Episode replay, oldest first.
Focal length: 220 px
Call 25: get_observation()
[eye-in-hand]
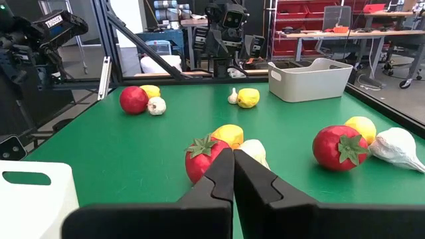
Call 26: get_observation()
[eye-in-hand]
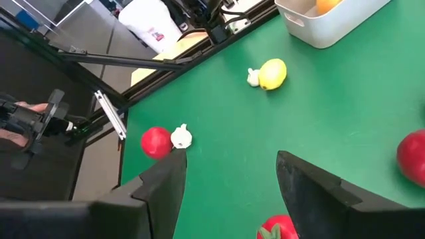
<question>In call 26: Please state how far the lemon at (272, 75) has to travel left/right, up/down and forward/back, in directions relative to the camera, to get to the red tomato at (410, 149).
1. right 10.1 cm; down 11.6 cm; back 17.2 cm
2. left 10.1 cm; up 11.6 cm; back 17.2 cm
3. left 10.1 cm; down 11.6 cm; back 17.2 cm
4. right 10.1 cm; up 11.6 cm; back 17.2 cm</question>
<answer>1</answer>
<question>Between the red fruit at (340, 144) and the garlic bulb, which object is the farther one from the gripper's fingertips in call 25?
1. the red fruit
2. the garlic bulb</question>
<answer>2</answer>
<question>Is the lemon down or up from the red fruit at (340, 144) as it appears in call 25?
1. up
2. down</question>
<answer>1</answer>
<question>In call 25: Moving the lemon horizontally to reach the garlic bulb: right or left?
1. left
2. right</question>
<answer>1</answer>
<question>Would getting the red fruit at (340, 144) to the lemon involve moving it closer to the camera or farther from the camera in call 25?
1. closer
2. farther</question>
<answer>2</answer>
